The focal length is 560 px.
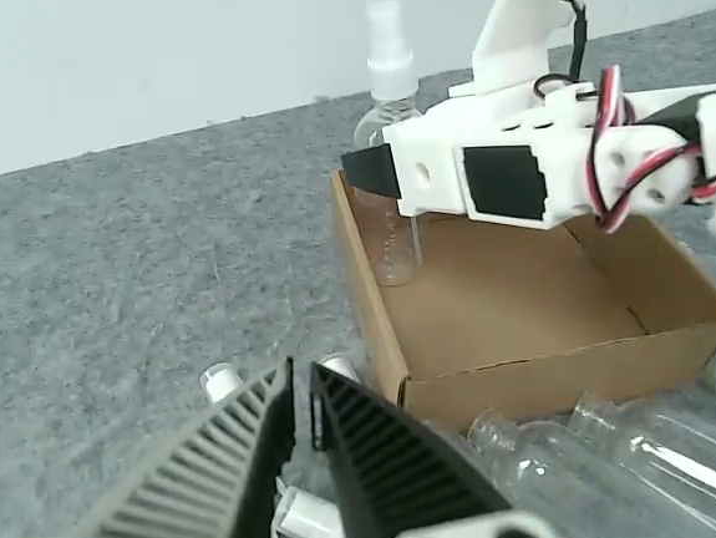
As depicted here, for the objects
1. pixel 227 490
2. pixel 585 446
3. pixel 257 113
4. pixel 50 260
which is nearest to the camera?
pixel 227 490

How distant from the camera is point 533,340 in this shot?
30.5cm

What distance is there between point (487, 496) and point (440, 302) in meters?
0.25

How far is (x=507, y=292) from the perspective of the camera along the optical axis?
13.11 inches

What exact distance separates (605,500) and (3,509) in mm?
261

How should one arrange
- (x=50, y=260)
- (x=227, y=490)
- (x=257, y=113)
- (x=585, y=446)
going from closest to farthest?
(x=227, y=490) < (x=585, y=446) < (x=50, y=260) < (x=257, y=113)

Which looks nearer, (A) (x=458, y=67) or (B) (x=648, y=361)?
(B) (x=648, y=361)

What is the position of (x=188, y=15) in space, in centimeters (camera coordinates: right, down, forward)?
(-14.2, -21.2, 47.8)

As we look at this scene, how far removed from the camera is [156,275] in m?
0.38

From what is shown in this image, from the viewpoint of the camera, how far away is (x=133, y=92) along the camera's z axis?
0.50m

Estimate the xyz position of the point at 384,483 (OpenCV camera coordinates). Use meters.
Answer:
(0.004, 0.035, 0.091)

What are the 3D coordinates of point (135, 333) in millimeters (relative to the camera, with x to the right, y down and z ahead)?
(-135, 39, 339)

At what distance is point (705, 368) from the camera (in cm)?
25.7

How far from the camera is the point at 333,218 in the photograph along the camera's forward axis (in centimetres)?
38.4

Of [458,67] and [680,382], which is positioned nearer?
[680,382]

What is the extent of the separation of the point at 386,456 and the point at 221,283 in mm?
292

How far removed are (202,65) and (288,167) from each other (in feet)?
0.44

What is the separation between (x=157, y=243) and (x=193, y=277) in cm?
4.9

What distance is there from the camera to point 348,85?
0.56m

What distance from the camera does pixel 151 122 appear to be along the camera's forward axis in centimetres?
52.1

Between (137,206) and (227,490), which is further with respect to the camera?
(137,206)

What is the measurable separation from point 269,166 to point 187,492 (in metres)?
0.41

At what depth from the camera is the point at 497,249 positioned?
35.7cm
